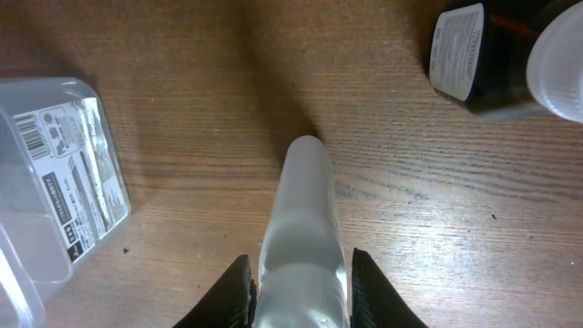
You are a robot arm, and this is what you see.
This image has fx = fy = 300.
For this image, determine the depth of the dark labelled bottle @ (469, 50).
11 centimeters
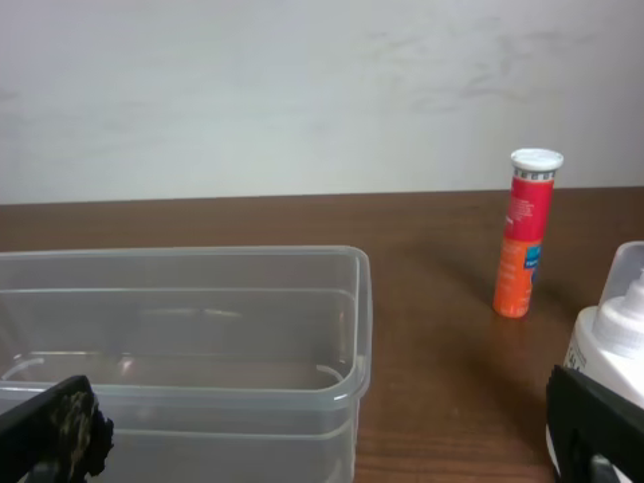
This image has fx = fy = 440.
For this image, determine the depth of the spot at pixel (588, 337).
21 centimeters
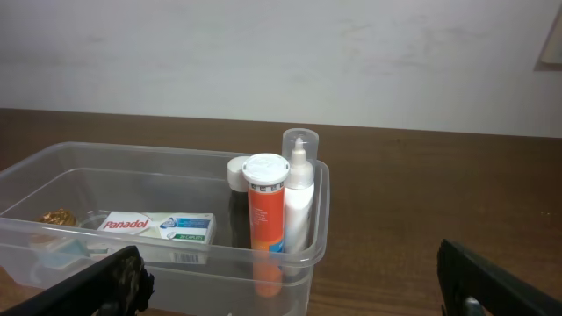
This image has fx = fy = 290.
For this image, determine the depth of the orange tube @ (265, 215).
21 centimeters
